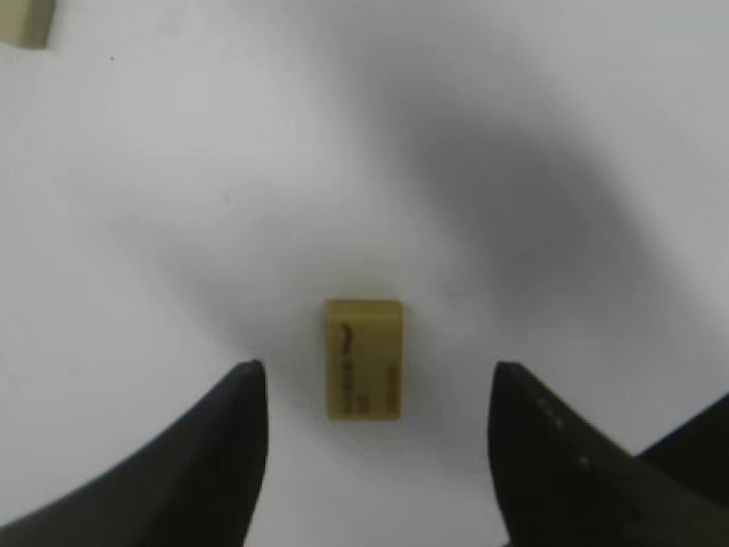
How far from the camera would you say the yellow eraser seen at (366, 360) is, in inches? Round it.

6 inches.

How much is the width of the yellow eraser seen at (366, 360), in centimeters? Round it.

2 centimeters.

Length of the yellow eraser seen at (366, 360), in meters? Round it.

0.03 meters.

